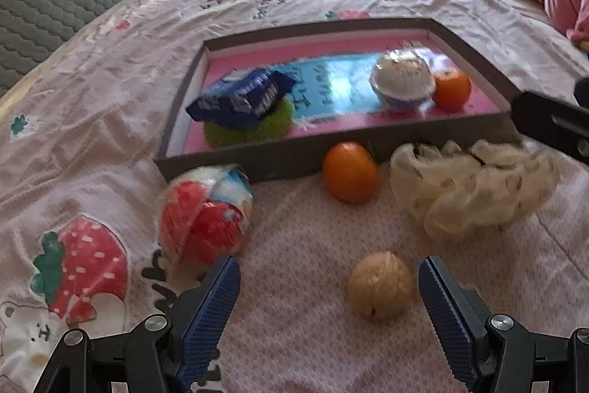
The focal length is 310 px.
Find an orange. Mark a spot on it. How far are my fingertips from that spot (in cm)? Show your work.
Where the fingertips would meet: pixel (332, 259), depth ≈ 13.1 cm
Orange: pixel (350, 167), depth ≈ 18.7 cm
Ahead = object depth − fingertip depth = 18.7 − 13.1 = 5.6 cm
Right of the fingertips ≈ 1.1 cm
Down from the fingertips ≈ -4.1 cm
Distance = √(ahead² + right² + down²) = √(5.6² + 1.1² + (-4.1)²) = 7.0 cm
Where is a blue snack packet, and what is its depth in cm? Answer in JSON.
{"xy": [240, 99], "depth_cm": 20.5}
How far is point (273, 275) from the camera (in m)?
0.17
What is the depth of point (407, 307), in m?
0.15
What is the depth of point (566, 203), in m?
0.19
